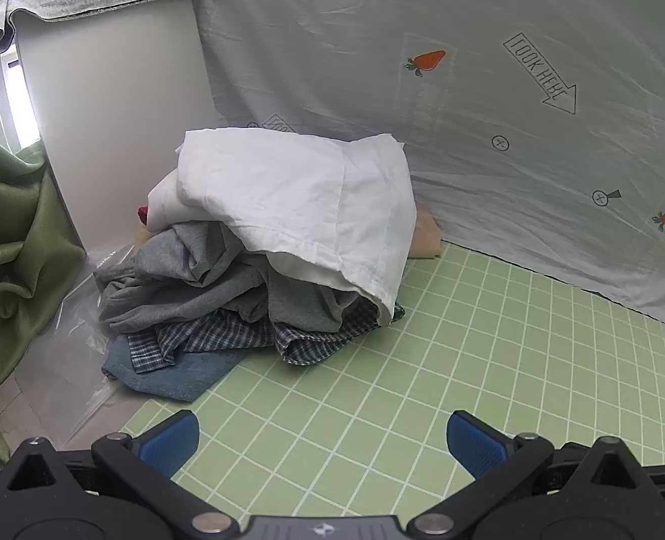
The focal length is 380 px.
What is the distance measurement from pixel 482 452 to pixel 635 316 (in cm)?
59.6

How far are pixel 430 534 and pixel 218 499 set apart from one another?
1.014 feet

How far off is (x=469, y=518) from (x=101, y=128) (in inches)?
27.46

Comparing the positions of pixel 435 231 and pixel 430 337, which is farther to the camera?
pixel 435 231

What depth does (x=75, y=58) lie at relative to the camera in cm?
44.2

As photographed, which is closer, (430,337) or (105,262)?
(430,337)

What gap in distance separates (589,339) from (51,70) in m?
0.911

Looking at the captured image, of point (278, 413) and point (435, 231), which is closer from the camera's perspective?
point (278, 413)

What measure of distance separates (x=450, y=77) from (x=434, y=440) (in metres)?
0.523

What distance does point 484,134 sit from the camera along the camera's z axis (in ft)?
1.867

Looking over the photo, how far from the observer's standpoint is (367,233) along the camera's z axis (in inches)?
16.92

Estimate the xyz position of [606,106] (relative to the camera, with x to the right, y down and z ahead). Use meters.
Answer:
(0.407, -0.265, 0.418)

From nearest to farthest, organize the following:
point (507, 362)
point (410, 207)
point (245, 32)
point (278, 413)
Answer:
point (278, 413)
point (507, 362)
point (410, 207)
point (245, 32)

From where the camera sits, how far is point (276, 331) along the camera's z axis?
1.310ft

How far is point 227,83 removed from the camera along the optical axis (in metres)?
0.700

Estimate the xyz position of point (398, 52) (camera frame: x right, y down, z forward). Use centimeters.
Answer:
(10.7, -35.9, 53.6)

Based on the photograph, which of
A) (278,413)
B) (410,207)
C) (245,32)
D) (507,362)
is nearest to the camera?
(278,413)

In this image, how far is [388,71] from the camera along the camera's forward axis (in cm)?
57.0

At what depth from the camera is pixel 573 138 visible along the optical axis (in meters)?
0.481

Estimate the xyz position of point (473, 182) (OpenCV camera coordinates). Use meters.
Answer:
(0.248, -0.162, 0.628)

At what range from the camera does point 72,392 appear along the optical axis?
0.373m

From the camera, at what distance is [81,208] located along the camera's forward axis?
52.7 cm

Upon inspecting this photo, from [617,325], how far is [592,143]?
286 mm
